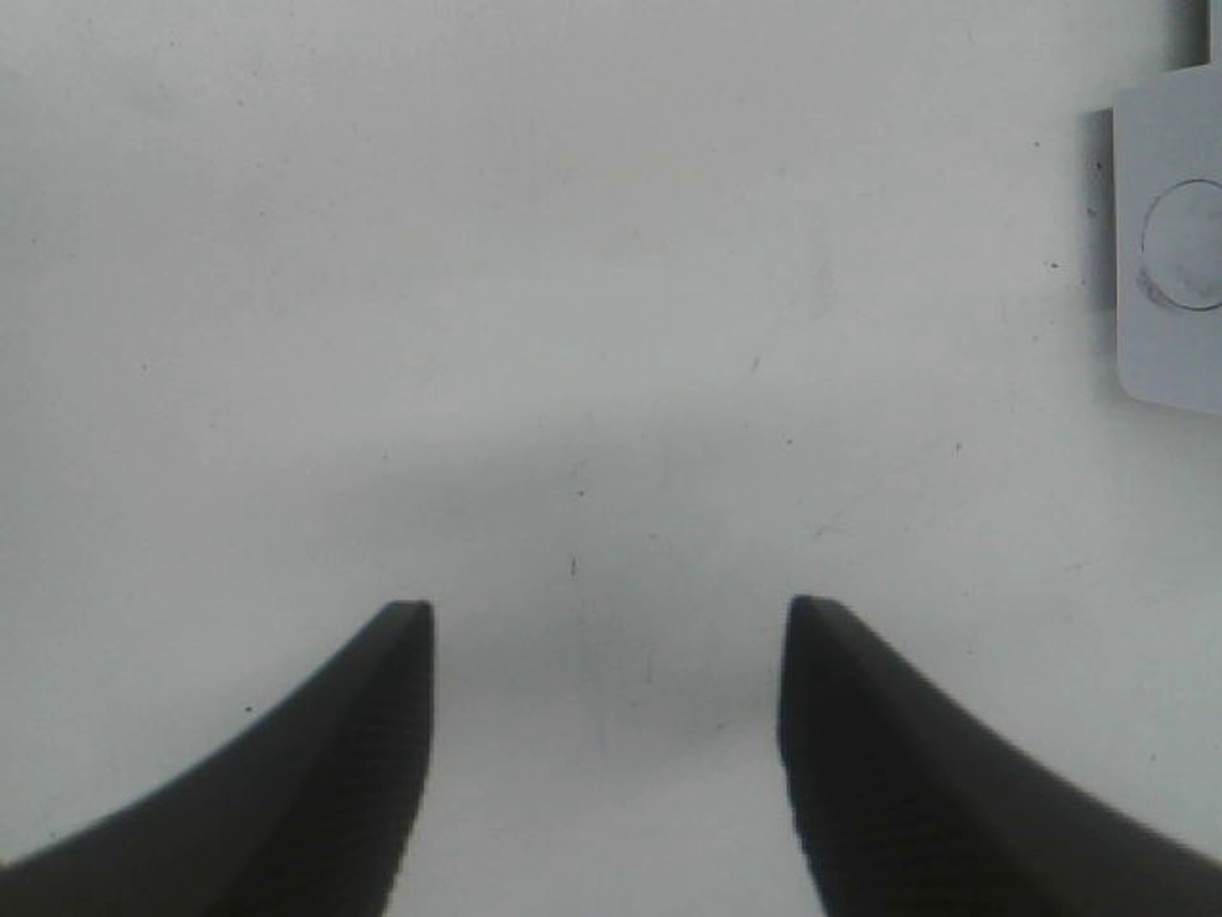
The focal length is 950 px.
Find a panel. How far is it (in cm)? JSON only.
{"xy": [1167, 249], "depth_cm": 27.4}
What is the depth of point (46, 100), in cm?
22.9
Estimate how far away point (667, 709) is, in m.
0.299
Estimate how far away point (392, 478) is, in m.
0.265
